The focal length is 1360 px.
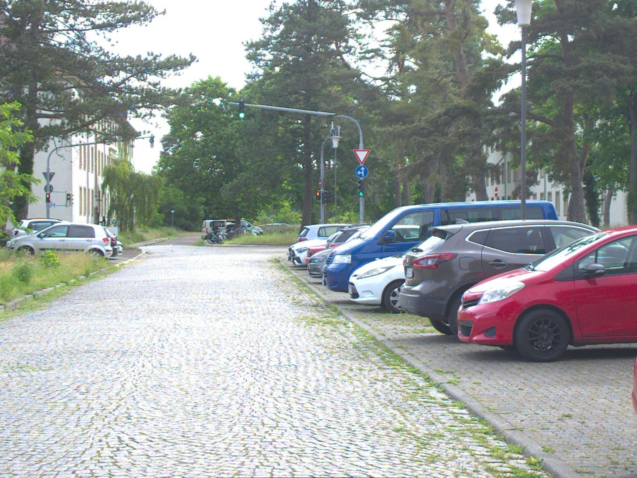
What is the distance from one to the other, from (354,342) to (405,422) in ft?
25.1

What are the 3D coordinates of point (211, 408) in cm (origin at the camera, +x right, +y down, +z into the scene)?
(-87, 137, 1106)

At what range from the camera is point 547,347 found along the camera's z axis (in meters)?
15.1

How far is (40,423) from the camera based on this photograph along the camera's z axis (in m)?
10.3

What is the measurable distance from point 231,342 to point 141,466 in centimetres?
852

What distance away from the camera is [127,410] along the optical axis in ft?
36.1

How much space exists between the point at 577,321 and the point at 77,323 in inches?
334

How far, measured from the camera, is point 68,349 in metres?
16.2

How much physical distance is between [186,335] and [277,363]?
12.1 ft

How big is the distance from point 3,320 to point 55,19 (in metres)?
43.8

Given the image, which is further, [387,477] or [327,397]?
[327,397]

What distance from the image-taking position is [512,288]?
15.3 m

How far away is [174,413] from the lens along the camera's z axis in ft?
35.2

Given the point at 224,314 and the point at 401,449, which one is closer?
the point at 401,449

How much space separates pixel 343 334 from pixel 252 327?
1310 mm

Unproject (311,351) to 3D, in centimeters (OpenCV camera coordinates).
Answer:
(-8, 132, 1625)

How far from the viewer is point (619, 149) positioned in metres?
63.3

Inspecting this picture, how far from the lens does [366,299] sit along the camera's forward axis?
24391mm

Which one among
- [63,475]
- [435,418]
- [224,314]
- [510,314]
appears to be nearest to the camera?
[63,475]

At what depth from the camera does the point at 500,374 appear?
46.9 ft

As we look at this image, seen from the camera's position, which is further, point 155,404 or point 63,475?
point 155,404

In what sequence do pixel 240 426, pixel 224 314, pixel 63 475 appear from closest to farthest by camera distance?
1. pixel 63 475
2. pixel 240 426
3. pixel 224 314

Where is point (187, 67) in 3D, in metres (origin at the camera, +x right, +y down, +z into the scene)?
(-6.67, -8.73, 69.62)
